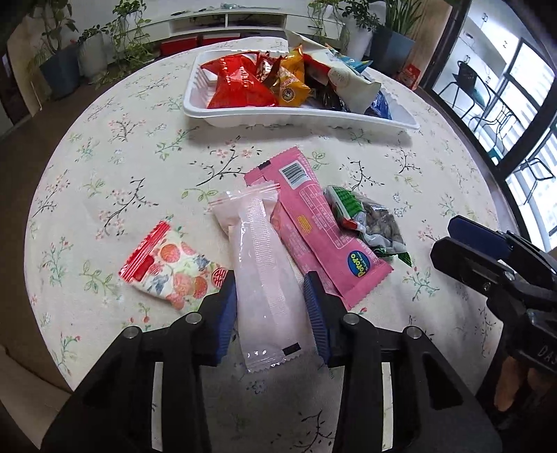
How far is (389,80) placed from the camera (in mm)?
394

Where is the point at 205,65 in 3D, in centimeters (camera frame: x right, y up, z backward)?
(-9.1, 22.0, -22.6)

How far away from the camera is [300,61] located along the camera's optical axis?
213 mm

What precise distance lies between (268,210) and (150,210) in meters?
0.101

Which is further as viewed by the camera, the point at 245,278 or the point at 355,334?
the point at 245,278

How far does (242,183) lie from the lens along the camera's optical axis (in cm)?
18.1

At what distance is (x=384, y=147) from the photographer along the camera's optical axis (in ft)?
0.777

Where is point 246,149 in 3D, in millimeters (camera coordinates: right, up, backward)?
(-25, 74, -200)

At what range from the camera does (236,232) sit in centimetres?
13.1

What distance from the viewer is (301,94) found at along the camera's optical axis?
192 mm

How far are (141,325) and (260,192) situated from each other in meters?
0.124

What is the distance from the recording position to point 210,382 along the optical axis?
0.351 feet

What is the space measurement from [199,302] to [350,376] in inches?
4.10

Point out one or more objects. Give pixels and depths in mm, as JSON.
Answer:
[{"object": "white tray", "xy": [296, 120], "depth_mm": 214}, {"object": "pale pink packet", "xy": [261, 265], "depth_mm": 121}, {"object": "bright pink packet", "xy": [313, 223], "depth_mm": 144}, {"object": "red-edged fruit-print packet", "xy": [171, 265], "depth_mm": 131}]

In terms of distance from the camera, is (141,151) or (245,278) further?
(141,151)

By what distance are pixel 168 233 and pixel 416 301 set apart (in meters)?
0.205

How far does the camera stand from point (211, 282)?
13.6cm

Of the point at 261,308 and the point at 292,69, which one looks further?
the point at 292,69
